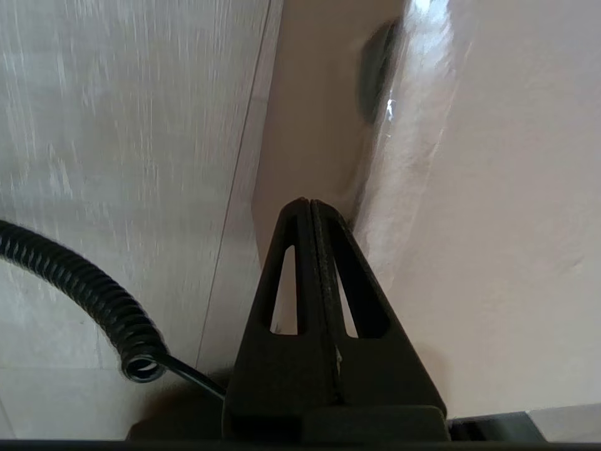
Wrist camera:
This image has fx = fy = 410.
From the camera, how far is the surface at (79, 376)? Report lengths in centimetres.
roughly 38.4 centimetres
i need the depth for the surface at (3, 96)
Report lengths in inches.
roughly 8.4 inches
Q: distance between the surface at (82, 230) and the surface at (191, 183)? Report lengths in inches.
roughly 3.3 inches
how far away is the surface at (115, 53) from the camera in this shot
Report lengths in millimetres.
roughly 218 millimetres
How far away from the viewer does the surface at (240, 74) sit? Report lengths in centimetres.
roughly 24.4 centimetres
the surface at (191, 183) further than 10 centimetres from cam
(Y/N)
Y
